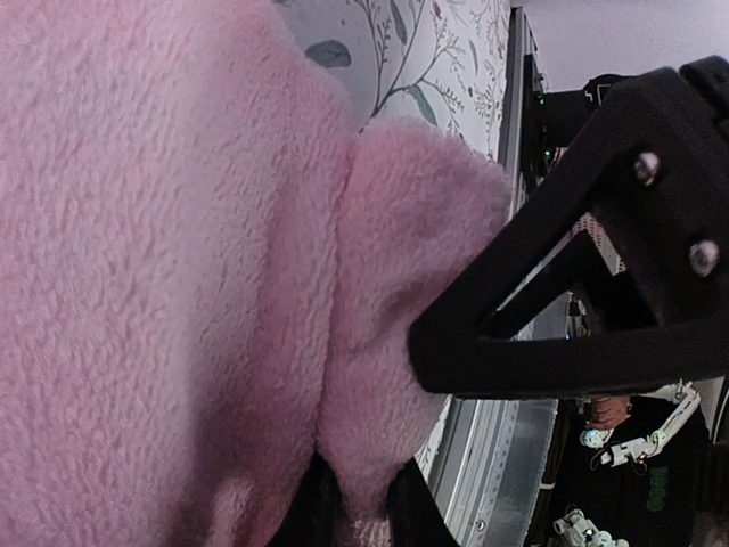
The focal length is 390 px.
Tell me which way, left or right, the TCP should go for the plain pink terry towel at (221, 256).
left
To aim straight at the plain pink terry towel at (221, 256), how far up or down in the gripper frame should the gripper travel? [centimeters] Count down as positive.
-5.7
